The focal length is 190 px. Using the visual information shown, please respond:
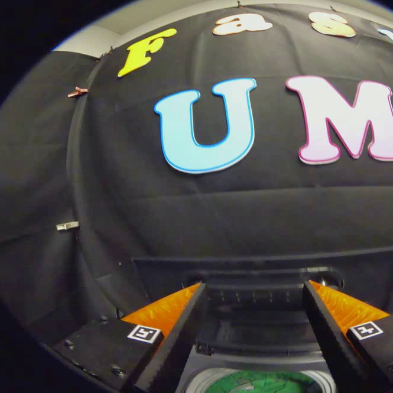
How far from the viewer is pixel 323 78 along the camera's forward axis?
373mm

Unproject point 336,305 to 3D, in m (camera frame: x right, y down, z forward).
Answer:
(0.080, 0.078, 0.077)

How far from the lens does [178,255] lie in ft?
2.00

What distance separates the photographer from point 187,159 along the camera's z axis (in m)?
0.56

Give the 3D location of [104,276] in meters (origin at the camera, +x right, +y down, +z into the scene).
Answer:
(-0.468, 0.397, 0.767)

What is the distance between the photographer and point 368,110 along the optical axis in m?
0.33

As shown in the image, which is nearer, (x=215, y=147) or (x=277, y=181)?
(x=277, y=181)

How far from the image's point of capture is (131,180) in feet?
2.13

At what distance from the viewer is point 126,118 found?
649 millimetres

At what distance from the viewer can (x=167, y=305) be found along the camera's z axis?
4.45 inches

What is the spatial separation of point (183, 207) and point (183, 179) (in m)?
0.09

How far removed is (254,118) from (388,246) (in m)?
0.59

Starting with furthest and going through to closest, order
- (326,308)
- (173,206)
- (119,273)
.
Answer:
(119,273)
(173,206)
(326,308)

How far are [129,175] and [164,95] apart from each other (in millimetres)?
331

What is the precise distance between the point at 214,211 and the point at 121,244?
427mm

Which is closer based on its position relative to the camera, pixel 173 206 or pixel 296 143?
pixel 296 143

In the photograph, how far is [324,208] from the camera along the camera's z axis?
41.9 centimetres
